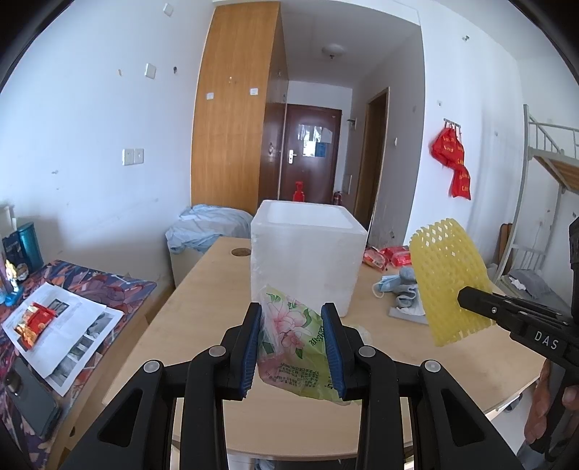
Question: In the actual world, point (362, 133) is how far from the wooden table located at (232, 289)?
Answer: 3265 mm

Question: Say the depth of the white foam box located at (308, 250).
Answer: 321 mm

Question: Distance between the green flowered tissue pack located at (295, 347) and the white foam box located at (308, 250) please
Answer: 222 mm

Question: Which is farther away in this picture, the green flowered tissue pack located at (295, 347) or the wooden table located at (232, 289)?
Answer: the wooden table

